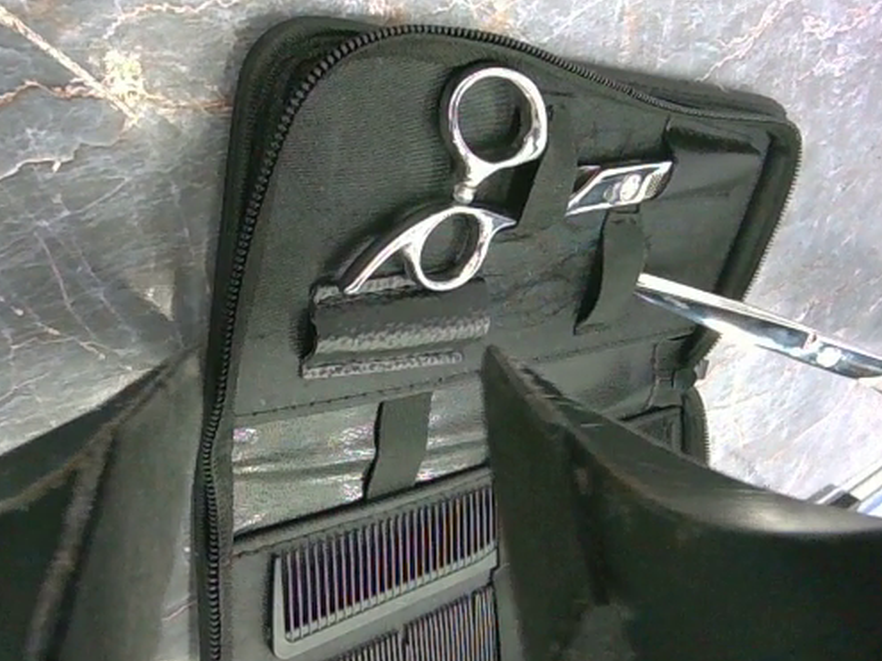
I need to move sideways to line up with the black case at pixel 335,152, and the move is 0.001 m to the left.
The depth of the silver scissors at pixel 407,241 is 0.164 m.
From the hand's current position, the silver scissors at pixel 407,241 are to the right.
